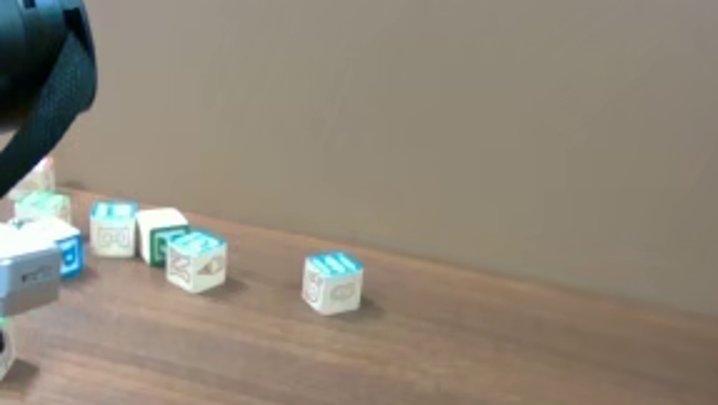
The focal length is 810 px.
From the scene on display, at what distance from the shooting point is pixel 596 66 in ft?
1.869

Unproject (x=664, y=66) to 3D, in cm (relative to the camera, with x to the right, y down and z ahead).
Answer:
(20.5, -9.1, 55.9)

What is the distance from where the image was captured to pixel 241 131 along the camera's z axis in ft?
2.147

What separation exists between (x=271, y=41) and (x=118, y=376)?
288 mm

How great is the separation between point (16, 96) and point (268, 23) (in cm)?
40.7

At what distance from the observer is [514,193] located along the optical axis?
615 millimetres

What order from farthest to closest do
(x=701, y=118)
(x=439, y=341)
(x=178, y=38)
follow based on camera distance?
(x=178, y=38) → (x=701, y=118) → (x=439, y=341)

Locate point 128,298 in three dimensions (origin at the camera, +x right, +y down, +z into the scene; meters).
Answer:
(-0.152, 0.064, 0.532)

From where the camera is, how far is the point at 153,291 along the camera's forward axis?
547 mm

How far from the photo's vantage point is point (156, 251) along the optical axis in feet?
1.896

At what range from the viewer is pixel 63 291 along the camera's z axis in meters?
0.533

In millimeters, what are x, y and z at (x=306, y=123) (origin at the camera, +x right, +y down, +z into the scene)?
(-41, -60, 638)

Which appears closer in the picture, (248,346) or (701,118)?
(248,346)

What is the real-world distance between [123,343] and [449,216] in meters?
0.271

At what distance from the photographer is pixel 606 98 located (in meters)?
0.575

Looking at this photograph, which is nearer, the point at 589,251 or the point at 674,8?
the point at 674,8

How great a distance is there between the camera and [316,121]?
2.085 ft

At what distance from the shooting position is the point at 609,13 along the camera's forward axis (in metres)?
0.556

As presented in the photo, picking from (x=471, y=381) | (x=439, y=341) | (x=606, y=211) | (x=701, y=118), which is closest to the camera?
(x=471, y=381)

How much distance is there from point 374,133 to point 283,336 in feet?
0.622

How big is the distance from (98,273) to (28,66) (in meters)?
0.360

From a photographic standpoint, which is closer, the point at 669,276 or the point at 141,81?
the point at 669,276

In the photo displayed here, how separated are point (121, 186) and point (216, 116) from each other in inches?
4.53
